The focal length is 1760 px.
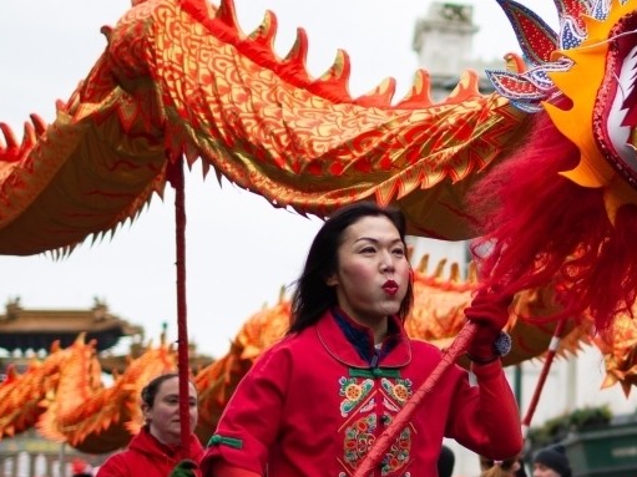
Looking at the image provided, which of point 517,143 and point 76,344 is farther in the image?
point 76,344

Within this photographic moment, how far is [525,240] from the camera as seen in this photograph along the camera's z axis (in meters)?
5.25

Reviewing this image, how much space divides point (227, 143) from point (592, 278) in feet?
7.11

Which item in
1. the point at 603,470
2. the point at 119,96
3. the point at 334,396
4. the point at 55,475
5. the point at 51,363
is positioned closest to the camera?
the point at 334,396

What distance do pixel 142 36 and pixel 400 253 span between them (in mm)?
2742

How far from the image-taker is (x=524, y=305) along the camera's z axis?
8.70 metres

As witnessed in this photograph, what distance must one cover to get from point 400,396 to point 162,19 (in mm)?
3062

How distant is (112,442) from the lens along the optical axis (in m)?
15.2

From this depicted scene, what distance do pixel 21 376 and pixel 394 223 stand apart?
1036 centimetres

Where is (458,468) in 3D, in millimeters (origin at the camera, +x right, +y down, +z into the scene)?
(2564, 4233, 32216)

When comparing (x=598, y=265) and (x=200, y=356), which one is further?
(x=200, y=356)

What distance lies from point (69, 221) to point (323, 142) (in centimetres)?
193

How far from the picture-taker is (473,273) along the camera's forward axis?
12596mm

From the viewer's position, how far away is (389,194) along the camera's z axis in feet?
21.7

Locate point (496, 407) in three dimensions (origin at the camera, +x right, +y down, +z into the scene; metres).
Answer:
(0.52, 0.49, 5.11)

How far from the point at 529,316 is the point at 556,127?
3461mm

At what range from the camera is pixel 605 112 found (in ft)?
17.6

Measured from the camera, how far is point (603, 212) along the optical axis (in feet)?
17.7

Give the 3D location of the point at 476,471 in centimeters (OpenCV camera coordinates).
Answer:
(289, 426, 3207)

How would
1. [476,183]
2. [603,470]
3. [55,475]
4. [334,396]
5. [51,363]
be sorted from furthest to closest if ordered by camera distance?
[603,470], [55,475], [51,363], [476,183], [334,396]

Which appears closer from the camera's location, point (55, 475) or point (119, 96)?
point (119, 96)

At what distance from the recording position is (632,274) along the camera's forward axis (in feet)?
17.9

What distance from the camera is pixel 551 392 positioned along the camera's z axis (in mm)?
29551
